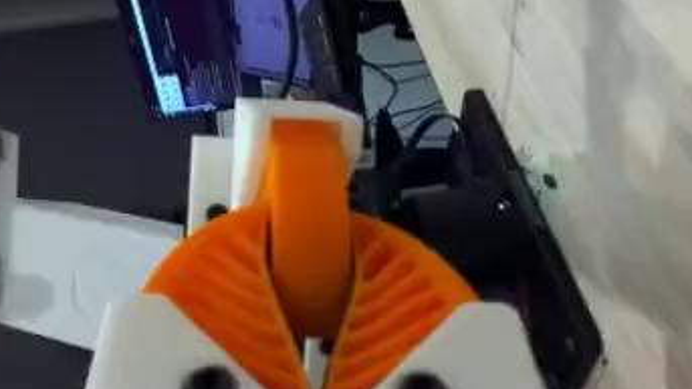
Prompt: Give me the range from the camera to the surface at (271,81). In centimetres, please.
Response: 235.3

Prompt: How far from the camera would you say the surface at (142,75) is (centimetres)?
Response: 232.6

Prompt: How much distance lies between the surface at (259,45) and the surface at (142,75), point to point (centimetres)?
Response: 41.4

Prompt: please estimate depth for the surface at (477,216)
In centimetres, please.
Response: 44.0

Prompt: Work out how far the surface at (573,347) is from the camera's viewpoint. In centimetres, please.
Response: 39.4

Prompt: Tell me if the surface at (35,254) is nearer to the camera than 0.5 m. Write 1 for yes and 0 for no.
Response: 1

